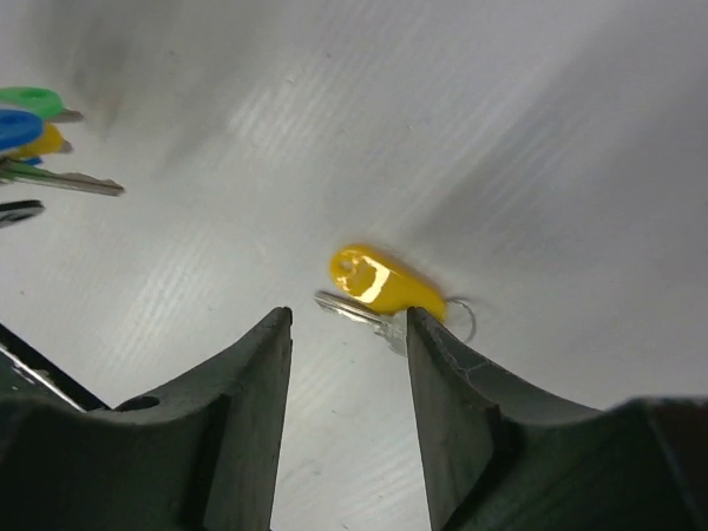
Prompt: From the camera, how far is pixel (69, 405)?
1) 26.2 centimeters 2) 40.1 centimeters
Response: 1

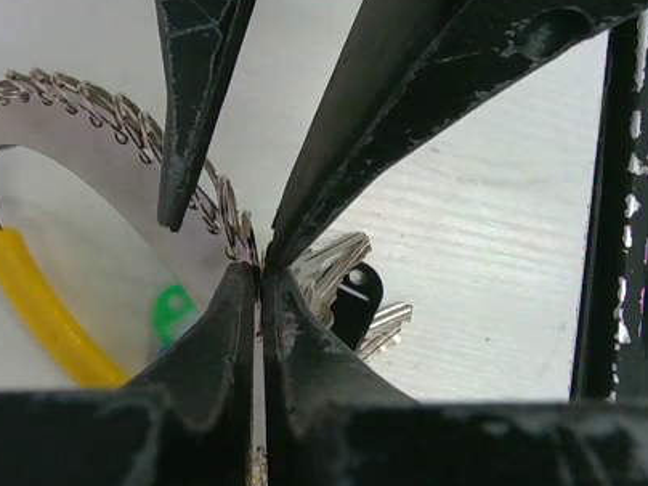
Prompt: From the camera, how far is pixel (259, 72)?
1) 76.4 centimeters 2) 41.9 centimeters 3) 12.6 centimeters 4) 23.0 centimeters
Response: 4

